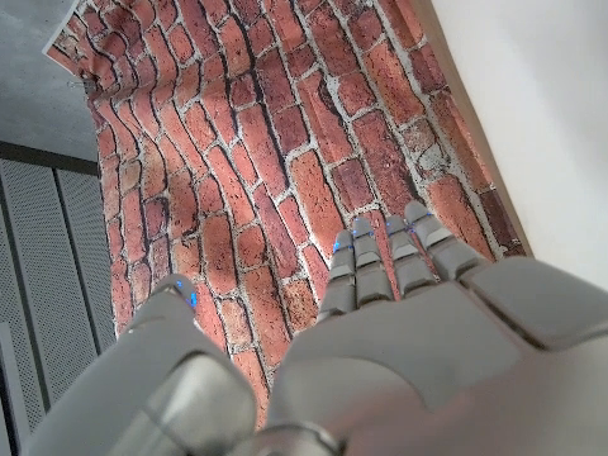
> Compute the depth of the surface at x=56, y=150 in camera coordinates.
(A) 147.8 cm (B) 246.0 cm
A
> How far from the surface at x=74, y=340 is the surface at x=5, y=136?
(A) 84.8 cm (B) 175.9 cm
A
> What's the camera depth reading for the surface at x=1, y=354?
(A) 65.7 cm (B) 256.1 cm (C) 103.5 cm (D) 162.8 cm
C
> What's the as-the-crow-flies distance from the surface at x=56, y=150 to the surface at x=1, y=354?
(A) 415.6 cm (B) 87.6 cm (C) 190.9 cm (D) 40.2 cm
B
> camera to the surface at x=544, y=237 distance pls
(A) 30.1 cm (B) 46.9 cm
A
